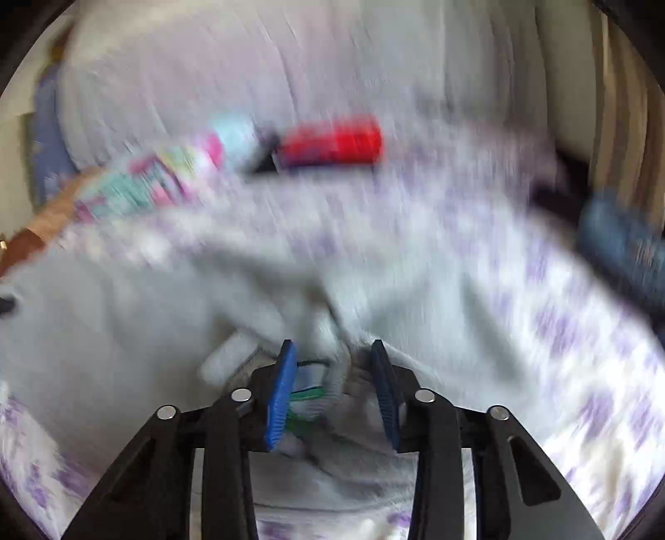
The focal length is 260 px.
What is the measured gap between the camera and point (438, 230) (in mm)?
309

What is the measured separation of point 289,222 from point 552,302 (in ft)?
1.11

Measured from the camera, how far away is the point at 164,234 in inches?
12.18

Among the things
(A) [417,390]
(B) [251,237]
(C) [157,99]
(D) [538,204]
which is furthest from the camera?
(C) [157,99]

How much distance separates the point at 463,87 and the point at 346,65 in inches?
14.05

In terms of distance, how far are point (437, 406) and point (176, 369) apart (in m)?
0.17

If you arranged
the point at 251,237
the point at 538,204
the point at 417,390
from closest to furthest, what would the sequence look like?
the point at 417,390 → the point at 251,237 → the point at 538,204

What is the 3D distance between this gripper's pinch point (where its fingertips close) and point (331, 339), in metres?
0.01

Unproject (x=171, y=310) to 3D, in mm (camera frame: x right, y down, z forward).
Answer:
(-137, 23, 186)

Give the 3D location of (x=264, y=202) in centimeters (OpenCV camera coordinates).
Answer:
(-11.2, -13.1, 39.3)

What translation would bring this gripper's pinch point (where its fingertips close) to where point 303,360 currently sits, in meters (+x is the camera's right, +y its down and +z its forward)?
(-0.018, 0.006, 0.008)

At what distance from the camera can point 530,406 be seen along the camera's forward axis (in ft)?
0.38

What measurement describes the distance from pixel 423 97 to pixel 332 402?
0.80 meters

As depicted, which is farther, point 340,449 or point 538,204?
point 538,204

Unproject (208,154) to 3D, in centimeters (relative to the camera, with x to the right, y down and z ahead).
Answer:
(-26.0, -26.8, 43.7)

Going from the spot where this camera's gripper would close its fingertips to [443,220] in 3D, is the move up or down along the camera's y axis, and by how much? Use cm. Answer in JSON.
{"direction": "up", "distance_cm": 12.5}

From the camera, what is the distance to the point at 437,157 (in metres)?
0.55

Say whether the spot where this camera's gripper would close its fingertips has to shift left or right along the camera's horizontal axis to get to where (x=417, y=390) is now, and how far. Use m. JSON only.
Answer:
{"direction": "right", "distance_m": 0.028}

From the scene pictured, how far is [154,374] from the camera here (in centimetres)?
14.4

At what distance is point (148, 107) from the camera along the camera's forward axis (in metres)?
0.55

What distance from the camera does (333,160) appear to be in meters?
0.49

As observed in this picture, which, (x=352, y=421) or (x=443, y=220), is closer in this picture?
(x=352, y=421)

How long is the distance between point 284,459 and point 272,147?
2.232 ft

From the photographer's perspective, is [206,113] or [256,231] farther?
[206,113]

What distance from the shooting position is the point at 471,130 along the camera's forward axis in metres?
0.57

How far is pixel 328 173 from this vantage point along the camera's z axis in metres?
0.50

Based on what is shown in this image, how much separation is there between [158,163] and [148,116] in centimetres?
51.3
